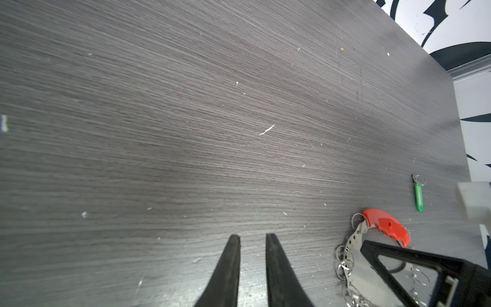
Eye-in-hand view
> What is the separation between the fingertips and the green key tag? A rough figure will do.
Around 39 centimeters, I'd say.
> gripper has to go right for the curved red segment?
Yep.
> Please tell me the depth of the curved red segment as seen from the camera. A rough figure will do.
Roughly 25 centimeters.
